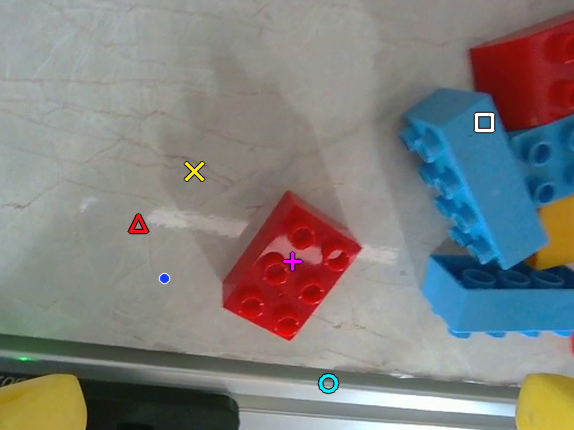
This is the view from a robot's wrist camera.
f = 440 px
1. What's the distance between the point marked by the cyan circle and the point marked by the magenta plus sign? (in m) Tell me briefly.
Just about 0.080 m.
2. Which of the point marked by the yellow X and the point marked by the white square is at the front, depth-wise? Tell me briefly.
Pretty sure it's the point marked by the white square.
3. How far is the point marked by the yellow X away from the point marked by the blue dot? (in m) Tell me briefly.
I get 0.046 m.
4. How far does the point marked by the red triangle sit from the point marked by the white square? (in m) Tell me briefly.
~0.127 m
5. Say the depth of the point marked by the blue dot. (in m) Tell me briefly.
The point marked by the blue dot sits about 0.178 m away.
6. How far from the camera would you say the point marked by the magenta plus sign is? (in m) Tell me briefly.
Roughly 0.161 m.
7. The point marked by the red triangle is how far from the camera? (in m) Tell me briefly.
Depth: 0.169 m.
